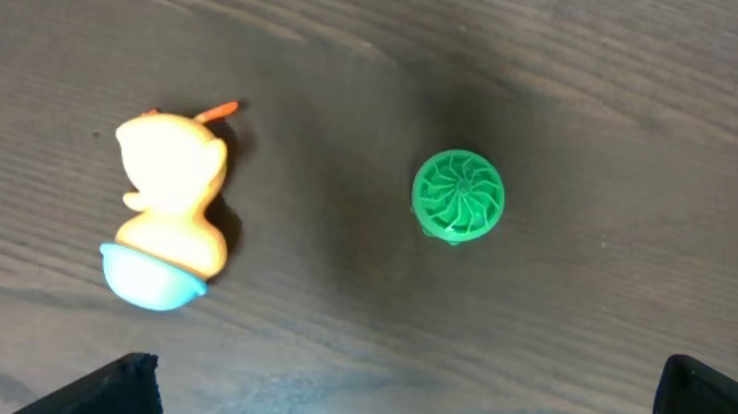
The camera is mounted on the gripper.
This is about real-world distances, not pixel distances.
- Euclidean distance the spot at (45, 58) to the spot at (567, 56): 0.330 m
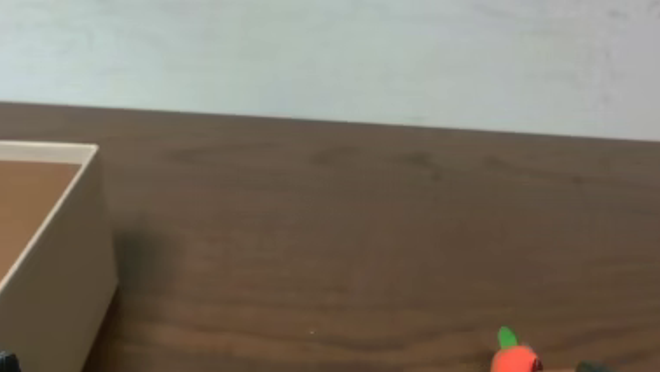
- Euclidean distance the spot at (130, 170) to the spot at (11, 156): 0.179 m
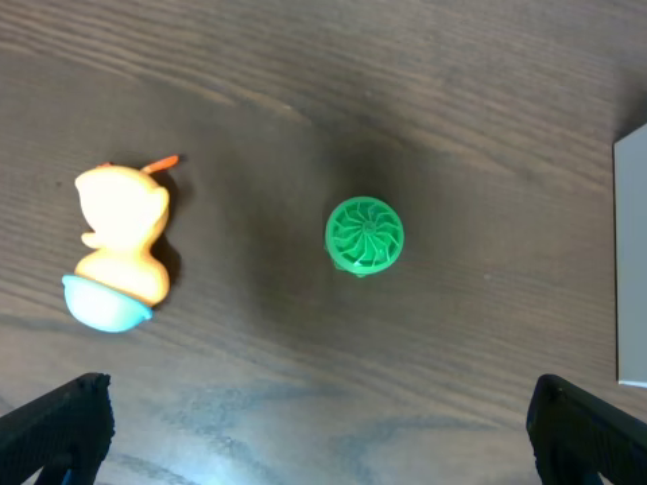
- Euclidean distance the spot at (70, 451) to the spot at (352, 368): 0.221 m
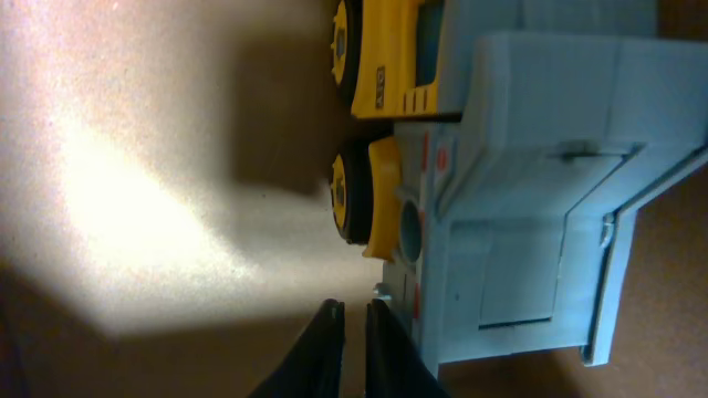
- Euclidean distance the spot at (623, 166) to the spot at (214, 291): 0.126 m
